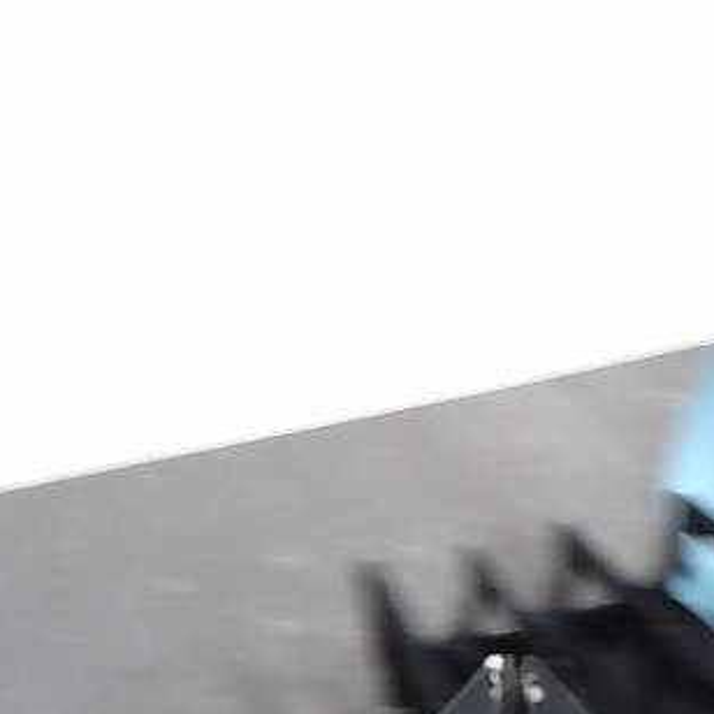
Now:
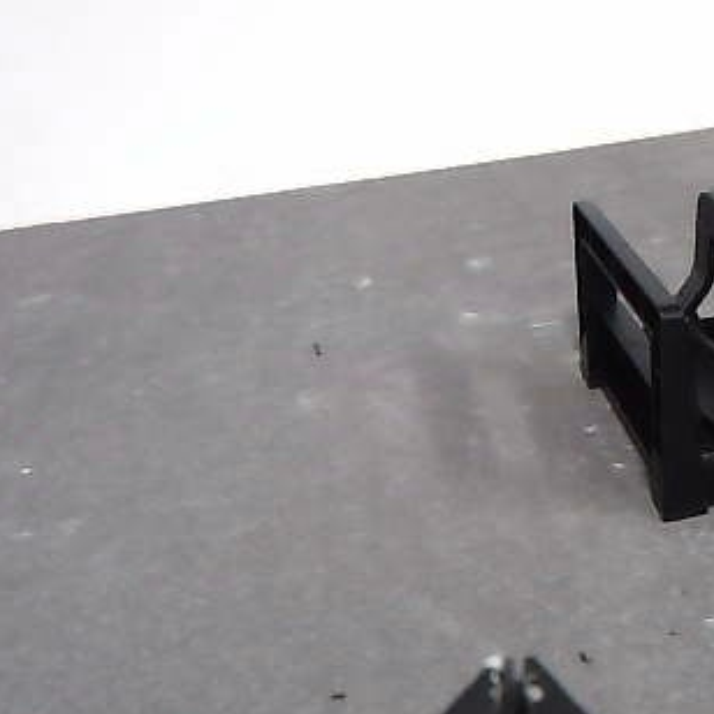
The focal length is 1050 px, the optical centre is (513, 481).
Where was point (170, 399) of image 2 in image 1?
out of view
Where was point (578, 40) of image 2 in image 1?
[361, 324]
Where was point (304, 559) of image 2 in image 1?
out of view
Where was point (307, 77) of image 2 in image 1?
[110, 372]
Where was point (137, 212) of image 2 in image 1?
out of view
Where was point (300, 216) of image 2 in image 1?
[109, 505]
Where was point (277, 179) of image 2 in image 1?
[84, 460]
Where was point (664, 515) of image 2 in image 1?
out of view
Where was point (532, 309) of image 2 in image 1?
[332, 614]
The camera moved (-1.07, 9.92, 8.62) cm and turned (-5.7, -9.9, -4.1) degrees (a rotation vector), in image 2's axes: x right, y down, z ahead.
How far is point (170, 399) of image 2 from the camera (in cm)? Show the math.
Match in image 1: out of view, so can't triangulate
Depth by eye ≈ 48.1 cm
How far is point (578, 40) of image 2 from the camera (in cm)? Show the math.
Match in image 1: (361, 324)
Lens distortion: small
With the camera's turn undone = (361, 324) rotated by (5.7, 9.9, 4.1) degrees = (558, 213)
Disparity in y = 213 - 40 = 173 px
Pixels from centre = 213 - 481 = -268 px
Depth = (focal length · move down - pixels from centre · move ahead) / disparity = (1050 · 9.92 - (-268) · 8.62) / 173 = (10416 - (-2310.16)) / 173 = 12726.16 / 173 = 73.6 cm
